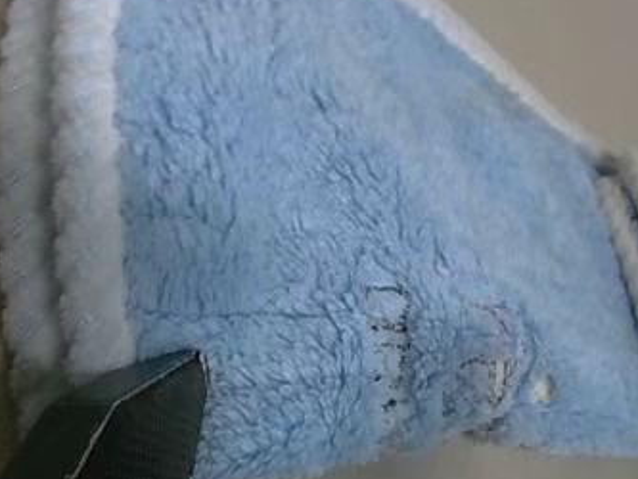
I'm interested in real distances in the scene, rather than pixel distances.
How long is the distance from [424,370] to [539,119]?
141mm

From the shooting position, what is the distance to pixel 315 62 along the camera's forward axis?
133mm

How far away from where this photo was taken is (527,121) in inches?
9.02

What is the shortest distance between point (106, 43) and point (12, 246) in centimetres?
3.0

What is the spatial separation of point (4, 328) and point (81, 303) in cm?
1.2

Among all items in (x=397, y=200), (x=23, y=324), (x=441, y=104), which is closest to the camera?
(x=23, y=324)

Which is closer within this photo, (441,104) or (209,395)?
(209,395)

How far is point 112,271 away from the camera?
0.296 ft

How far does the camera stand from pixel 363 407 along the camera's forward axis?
0.366 ft

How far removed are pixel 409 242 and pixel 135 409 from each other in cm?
6.6

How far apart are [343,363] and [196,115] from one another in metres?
0.040

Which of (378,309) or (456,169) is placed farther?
(456,169)

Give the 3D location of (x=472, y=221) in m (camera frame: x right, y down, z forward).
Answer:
(0.032, -0.004, 0.157)

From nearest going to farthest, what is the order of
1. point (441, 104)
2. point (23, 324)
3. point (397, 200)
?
point (23, 324) < point (397, 200) < point (441, 104)

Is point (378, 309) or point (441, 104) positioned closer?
point (378, 309)

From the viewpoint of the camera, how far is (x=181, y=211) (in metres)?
0.099

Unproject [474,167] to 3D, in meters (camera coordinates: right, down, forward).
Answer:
(0.036, -0.017, 0.176)

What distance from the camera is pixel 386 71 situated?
0.522ft

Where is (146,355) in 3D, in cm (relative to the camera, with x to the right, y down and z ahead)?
(-2.0, 1.4, 9.0)

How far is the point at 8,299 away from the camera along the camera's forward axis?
0.091m

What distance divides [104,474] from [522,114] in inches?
7.36

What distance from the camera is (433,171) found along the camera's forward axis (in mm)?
154

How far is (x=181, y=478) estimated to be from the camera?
0.089m
